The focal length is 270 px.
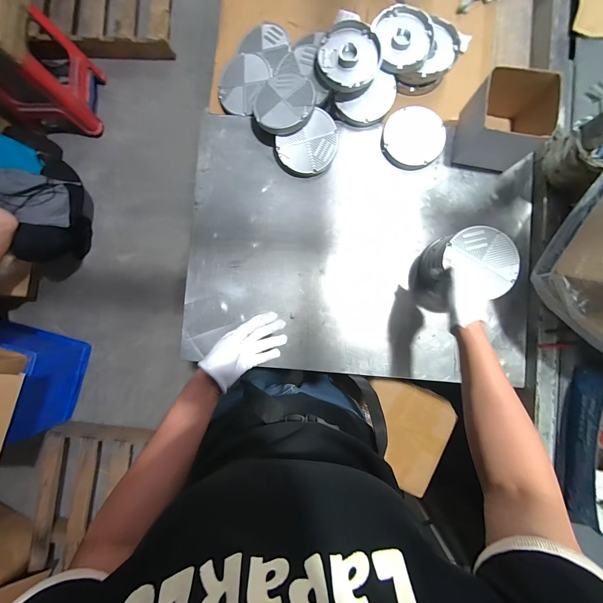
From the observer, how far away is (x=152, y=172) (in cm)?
145.0

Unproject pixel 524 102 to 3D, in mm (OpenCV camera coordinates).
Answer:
(491, -437, 592)

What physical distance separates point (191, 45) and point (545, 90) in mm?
1755

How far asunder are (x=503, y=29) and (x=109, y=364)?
1996mm

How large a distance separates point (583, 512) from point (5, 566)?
2.311m

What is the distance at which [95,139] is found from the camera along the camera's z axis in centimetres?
144.8

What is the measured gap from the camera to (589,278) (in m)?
0.445

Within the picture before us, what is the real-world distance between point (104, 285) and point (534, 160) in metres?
1.779

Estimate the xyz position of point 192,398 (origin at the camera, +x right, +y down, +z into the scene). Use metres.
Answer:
(-0.153, 0.136, 0.377)

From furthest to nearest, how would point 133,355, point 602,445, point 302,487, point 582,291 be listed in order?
point 133,355
point 602,445
point 582,291
point 302,487

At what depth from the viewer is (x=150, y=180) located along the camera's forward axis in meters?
1.453

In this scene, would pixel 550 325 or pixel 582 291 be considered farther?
pixel 550 325

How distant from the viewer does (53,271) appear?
4.503 feet

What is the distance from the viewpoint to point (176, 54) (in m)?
1.516

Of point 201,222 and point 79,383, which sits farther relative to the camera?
point 79,383

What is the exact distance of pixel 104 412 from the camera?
1380 millimetres

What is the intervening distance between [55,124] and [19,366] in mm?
1425

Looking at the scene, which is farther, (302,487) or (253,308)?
(253,308)

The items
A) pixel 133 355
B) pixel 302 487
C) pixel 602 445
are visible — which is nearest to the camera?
pixel 302 487

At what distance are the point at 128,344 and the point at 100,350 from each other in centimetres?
18.5

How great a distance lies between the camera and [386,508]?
215mm

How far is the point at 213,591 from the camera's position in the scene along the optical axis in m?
0.166

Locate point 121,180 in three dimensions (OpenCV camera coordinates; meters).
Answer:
(-0.971, -0.652, 1.451)
